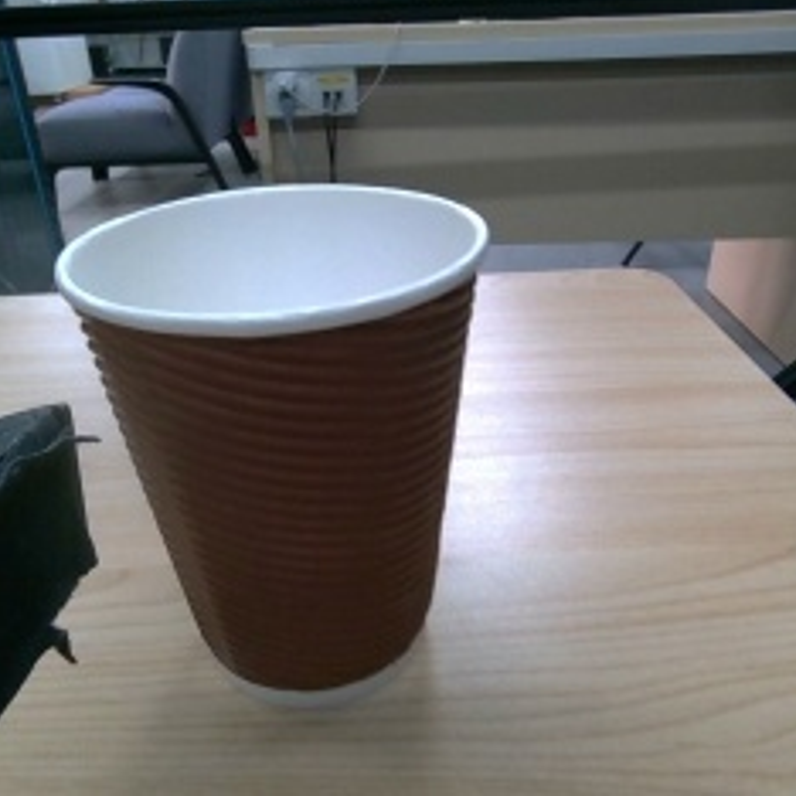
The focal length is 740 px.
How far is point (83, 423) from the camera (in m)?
0.306
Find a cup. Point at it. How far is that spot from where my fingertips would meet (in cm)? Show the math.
Where the fingertips would meet: pixel (444, 430), depth: about 11.2 cm
Cup: pixel (284, 440), depth: about 13.3 cm
Forward = object depth - fingertip depth = 13.3 - 11.2 = 2.1 cm
Right of the fingertips: about -2.7 cm
Down from the fingertips: about 0.3 cm
Total distance = sqrt(forward^2 + right^2 + down^2) = sqrt(2.1^2 + (-2.7)^2 + 0.3^2) = 3.4 cm
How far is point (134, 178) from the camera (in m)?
3.572
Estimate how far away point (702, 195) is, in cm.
149.5
